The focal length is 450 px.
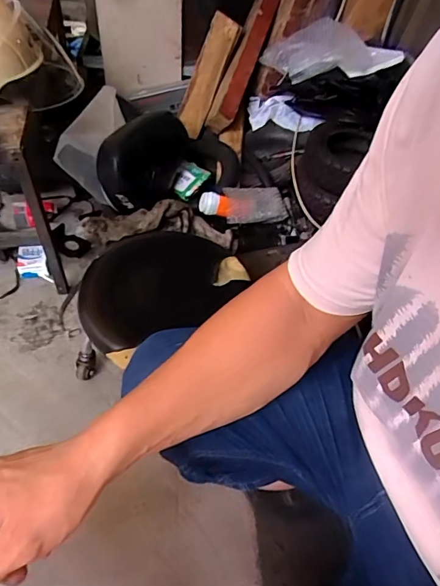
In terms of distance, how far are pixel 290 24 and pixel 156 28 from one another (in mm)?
394

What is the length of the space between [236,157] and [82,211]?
1.516 feet

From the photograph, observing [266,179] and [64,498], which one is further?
[266,179]

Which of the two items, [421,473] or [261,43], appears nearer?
[421,473]

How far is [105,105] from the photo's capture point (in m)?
1.239

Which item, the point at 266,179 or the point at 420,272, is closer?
the point at 420,272

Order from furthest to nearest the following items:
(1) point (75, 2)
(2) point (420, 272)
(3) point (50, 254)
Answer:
(1) point (75, 2) > (3) point (50, 254) > (2) point (420, 272)

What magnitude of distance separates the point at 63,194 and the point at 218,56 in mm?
605

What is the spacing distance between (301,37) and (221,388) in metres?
1.231

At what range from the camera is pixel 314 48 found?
128.0 centimetres

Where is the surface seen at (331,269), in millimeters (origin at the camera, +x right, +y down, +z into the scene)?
(94, -20, 381)

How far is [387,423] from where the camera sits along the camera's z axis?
0.380 m

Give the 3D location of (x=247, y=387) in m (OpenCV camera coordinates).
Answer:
(0.025, 0.086, 0.412)

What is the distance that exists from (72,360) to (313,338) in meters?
0.640

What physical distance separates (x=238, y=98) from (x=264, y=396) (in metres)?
1.061

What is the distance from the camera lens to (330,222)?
1.265ft

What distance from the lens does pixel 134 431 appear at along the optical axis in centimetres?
35.6

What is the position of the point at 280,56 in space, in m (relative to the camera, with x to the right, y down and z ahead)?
(0.170, -0.660, 1.262)

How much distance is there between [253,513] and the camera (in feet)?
2.545

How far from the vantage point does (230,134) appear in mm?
1319

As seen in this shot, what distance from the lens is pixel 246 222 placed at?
1.192 metres

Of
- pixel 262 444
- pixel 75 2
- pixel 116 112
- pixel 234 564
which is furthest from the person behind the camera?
pixel 75 2

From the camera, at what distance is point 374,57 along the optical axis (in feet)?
4.157
